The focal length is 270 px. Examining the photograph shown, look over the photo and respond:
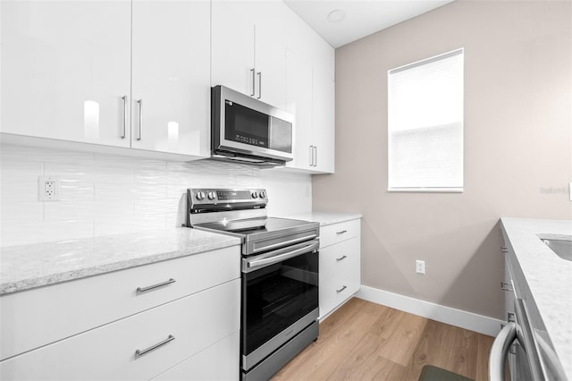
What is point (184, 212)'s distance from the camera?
1853 mm

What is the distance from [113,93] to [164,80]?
11.0 inches

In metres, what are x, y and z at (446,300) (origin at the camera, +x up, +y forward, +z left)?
(-0.94, 2.29, -1.37)

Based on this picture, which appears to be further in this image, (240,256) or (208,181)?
(208,181)

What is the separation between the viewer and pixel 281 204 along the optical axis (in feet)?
8.66

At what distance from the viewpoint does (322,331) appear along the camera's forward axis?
7.00ft

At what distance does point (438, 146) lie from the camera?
2.38 meters

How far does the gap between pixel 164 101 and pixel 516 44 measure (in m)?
2.52

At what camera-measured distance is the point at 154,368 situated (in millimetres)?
1095

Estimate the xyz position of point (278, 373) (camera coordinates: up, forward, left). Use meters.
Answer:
(-1.13, 1.66, 0.05)

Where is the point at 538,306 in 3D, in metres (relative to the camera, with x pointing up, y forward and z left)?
(-0.21, 0.48, -0.45)

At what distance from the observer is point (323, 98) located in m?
2.75

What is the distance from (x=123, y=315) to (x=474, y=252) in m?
2.42

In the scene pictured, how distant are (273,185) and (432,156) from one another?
147 centimetres

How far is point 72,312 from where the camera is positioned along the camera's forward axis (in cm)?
88

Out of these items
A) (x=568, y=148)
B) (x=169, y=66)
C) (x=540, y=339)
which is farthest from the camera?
(x=568, y=148)

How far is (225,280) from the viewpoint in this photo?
4.48 ft

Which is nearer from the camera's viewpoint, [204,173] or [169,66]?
[169,66]

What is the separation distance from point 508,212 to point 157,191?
253 cm

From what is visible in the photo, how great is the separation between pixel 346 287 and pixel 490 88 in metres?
2.02

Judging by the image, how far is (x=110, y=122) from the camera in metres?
1.22

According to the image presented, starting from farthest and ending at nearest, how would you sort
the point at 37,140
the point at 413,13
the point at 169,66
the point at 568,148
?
the point at 413,13
the point at 568,148
the point at 169,66
the point at 37,140

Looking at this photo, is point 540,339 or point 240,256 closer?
point 540,339
